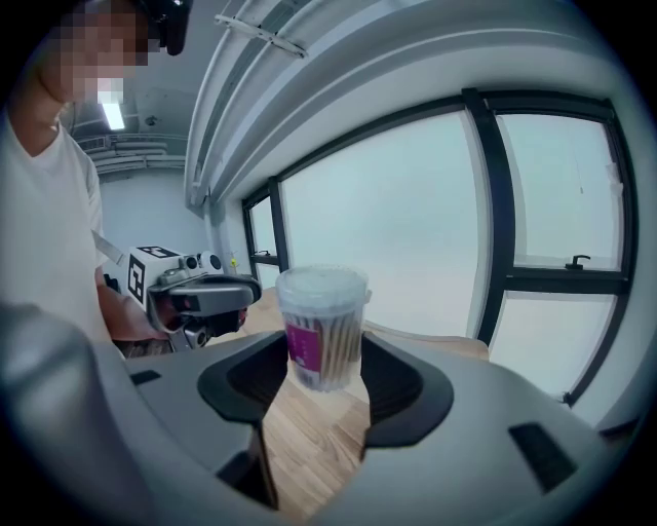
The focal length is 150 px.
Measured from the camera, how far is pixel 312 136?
84.5cm

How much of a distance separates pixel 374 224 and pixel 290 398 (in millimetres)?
932

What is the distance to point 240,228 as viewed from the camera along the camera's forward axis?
2.063 m

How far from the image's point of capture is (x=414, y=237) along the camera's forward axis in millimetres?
789

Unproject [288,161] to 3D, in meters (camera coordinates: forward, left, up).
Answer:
(1.173, 0.327, 0.821)

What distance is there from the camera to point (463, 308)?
66.1 centimetres

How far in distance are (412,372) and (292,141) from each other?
1.192m

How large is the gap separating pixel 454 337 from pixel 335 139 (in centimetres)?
127.7

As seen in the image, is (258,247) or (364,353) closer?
(364,353)

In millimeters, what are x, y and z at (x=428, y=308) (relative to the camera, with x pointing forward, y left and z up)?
(792, -595, -297)

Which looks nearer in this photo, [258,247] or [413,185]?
[413,185]

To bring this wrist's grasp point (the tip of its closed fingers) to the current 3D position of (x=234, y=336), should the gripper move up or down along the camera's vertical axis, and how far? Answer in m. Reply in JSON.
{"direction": "down", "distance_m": 0.301}

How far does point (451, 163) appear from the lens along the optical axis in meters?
0.578

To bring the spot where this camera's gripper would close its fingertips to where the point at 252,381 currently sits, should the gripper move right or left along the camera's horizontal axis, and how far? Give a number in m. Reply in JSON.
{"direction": "left", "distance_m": 0.028}

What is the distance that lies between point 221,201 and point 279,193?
1.267 metres

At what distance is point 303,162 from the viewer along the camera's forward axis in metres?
1.154

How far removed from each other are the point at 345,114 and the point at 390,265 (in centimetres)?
91.0

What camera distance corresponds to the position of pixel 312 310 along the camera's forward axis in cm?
7.9

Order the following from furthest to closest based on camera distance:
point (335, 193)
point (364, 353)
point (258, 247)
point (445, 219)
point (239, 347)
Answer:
point (258, 247) → point (335, 193) → point (445, 219) → point (364, 353) → point (239, 347)

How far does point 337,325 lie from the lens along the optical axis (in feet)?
0.262

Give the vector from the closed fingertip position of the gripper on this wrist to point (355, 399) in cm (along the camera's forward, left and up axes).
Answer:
(19.8, -7.7, -29.9)

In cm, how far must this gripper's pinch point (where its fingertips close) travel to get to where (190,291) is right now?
14.2

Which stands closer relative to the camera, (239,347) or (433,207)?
(239,347)

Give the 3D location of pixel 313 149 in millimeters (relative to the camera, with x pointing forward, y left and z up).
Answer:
(1025, 104, 820)

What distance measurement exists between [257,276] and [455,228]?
238.2 centimetres

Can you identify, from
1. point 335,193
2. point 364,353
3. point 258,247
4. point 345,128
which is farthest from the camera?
point 258,247

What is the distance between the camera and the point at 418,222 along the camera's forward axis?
75.9 centimetres
